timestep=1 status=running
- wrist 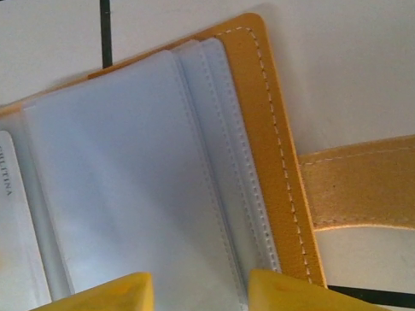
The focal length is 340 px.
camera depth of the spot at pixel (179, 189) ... 0.098 m
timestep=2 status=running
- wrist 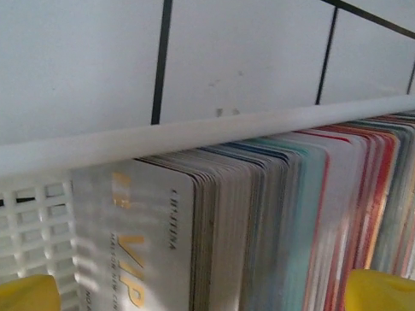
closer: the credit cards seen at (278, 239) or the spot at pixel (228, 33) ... The credit cards seen at (278, 239)
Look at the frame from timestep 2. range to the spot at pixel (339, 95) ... 0.202 m
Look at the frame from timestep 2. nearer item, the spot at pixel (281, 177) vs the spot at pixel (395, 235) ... The spot at pixel (281, 177)
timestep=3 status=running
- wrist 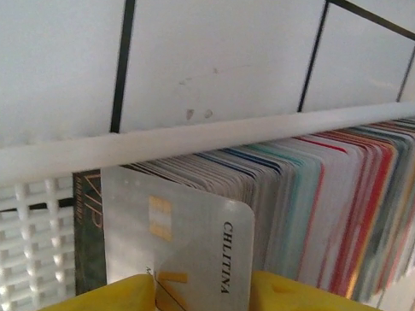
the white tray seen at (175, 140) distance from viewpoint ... 0.090 m
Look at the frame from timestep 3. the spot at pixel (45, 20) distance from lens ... 0.099 m
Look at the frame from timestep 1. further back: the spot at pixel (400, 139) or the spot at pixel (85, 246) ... The spot at pixel (85, 246)
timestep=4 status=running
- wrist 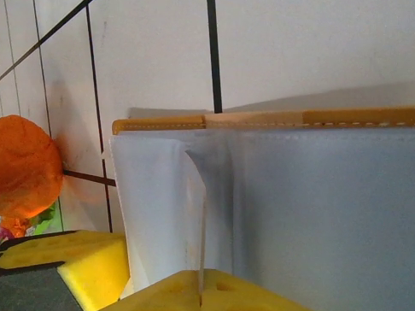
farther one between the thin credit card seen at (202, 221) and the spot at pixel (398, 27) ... The thin credit card seen at (202, 221)
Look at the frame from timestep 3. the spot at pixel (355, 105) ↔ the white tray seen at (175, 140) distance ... 0.156 m
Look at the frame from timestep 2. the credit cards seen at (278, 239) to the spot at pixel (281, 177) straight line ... 0.021 m
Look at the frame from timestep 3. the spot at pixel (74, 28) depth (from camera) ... 0.105 m
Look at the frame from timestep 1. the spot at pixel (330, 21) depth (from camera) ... 0.091 m
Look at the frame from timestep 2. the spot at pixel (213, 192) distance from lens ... 0.087 m
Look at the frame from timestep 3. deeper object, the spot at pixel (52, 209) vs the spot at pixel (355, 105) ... The spot at pixel (355, 105)
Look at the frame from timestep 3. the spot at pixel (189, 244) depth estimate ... 0.079 m
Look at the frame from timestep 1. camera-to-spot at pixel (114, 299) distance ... 0.073 m
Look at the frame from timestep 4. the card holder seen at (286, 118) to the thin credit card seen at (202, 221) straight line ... 0.044 m
